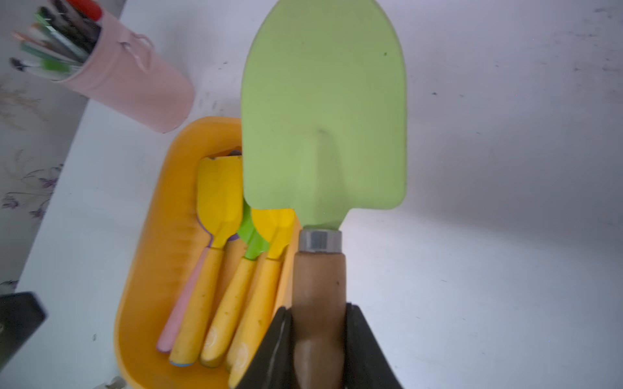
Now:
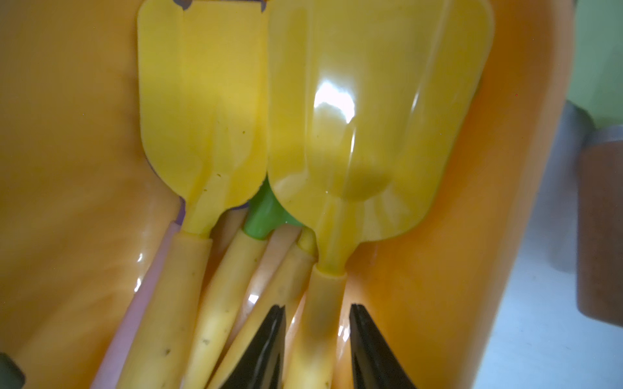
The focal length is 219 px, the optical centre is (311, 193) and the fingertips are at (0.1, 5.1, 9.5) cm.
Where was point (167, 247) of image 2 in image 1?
[206, 256]
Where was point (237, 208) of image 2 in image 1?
[236, 237]
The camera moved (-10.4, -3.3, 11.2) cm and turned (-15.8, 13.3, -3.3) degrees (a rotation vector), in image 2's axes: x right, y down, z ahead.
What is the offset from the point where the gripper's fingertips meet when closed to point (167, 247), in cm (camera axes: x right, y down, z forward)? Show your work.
Same point in image 1: (206, 256)
Lens distortion: small, but non-square pixels can throw off triangulation
Depth by eye ~ 11.1 cm
Right of the camera = (x - centre x) * depth / focal length = (167 - 311) * 11.1 / 219 = -7.3 cm
Down from the camera = (y - centre y) * depth / focal length = (247 - 193) * 11.1 / 219 = 2.7 cm
Offset = (right, down, depth) - fingertips = (-7.3, 2.7, 11.1) - (0.1, 5.1, 9.5) = (-7.4, -2.4, 1.6) cm
If I closed now, would that point be between the fingertips? no
